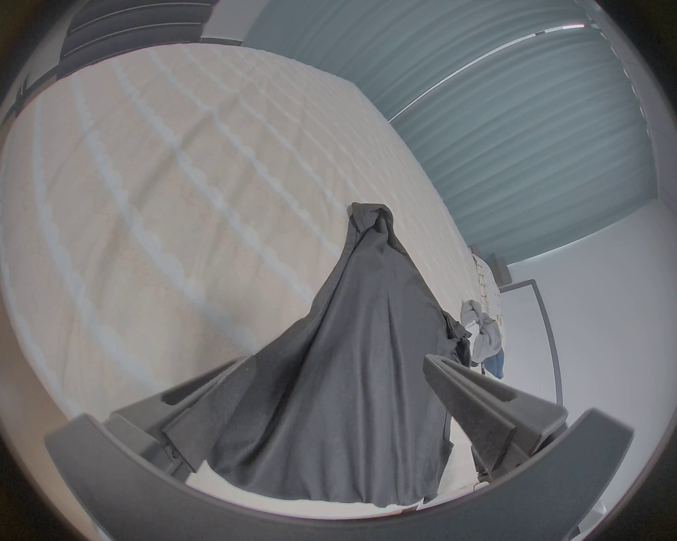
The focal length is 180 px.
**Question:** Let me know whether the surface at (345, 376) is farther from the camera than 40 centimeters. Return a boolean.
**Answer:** False

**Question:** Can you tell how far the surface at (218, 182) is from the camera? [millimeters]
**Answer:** That's 161 millimeters.

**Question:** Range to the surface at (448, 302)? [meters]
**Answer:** The surface at (448, 302) sits about 0.492 meters away.

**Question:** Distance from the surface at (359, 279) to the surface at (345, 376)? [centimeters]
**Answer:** Roughly 12.1 centimeters in a straight line.

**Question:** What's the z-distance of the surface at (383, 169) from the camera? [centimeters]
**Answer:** The depth is 46.8 centimeters.

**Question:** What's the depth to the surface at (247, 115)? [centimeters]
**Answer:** Approximately 20.7 centimeters.

